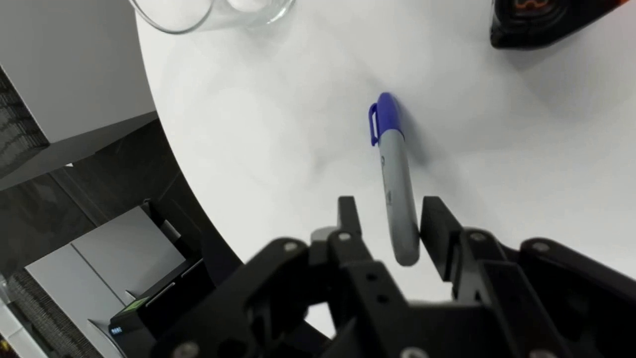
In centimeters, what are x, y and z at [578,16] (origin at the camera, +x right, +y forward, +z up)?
(10.8, 15.3, 6.8)

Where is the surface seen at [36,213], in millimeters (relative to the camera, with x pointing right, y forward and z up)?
(-1986, 2543, -237)

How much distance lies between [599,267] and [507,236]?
0.570ft

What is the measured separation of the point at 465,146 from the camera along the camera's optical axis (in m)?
0.260

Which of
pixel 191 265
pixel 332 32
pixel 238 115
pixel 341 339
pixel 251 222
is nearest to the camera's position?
pixel 341 339

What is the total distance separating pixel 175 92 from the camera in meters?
0.364

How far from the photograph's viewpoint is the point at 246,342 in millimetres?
83

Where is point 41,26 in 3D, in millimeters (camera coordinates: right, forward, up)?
(-703, 919, 387)

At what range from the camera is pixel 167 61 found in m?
0.352

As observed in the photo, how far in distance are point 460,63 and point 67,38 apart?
1.100 metres

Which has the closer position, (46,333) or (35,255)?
(46,333)

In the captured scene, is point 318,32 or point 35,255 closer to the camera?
point 318,32

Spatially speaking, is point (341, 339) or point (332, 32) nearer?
point (341, 339)

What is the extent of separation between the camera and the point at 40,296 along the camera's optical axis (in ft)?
4.451

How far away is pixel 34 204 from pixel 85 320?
159.6 centimetres

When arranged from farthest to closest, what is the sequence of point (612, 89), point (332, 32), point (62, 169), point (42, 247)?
1. point (42, 247)
2. point (62, 169)
3. point (332, 32)
4. point (612, 89)

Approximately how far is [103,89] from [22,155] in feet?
0.877

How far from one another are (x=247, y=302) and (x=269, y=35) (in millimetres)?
248

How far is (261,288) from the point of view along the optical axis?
9.9cm

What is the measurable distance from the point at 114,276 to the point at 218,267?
2.707 feet

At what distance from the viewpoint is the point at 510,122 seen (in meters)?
0.241

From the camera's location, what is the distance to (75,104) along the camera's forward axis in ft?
3.215

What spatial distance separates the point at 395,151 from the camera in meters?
0.209
